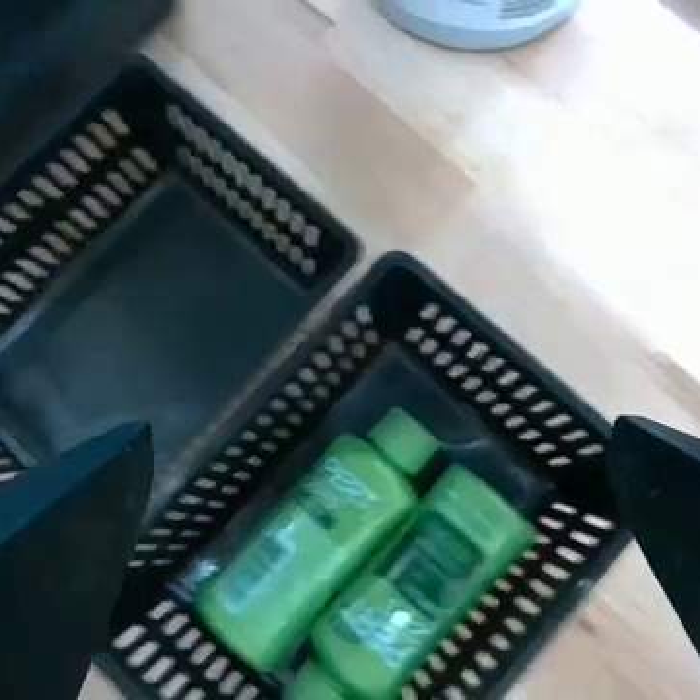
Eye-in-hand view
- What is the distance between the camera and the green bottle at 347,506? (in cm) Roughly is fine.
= 21
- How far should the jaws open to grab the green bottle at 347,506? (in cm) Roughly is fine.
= 3
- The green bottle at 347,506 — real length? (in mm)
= 96
